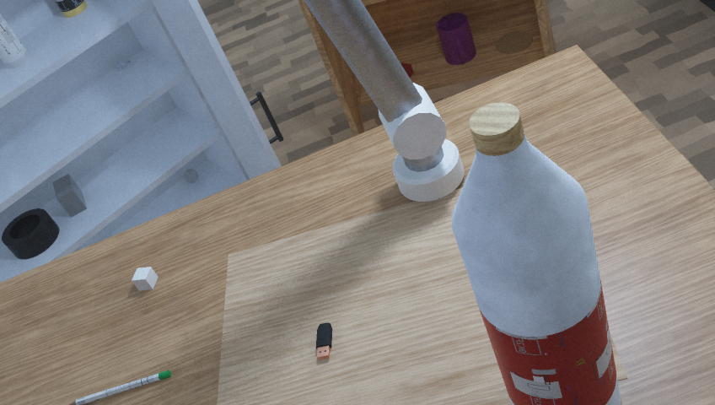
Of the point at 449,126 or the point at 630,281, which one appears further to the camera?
the point at 449,126

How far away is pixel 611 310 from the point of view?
71.5cm

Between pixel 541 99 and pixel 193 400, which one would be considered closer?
pixel 193 400

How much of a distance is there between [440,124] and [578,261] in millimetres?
355

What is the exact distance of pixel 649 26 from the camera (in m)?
2.014

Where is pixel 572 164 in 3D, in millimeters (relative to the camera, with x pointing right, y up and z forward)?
(236, 41, 862)

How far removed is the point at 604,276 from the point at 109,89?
1420mm

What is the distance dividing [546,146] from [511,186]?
447 millimetres

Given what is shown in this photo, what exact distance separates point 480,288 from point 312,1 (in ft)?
1.113

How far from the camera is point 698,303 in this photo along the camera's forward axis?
69.2 cm

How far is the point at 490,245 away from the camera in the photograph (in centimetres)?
48.7

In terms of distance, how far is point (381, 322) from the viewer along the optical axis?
787 mm

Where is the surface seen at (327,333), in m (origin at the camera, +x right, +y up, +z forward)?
(-0.030, -0.131, 0.788)

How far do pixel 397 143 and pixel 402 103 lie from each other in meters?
0.044

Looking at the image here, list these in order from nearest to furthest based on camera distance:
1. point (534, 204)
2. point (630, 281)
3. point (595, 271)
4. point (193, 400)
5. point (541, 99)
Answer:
point (534, 204), point (595, 271), point (630, 281), point (193, 400), point (541, 99)

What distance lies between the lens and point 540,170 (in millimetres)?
475

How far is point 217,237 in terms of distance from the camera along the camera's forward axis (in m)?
0.965

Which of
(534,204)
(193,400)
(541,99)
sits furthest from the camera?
(541,99)

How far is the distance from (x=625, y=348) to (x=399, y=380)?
8.00 inches

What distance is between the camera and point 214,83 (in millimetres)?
1623

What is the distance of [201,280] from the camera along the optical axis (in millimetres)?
918

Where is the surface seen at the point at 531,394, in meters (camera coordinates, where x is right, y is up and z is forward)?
(0.130, -0.144, 0.589)

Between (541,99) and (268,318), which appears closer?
(268,318)
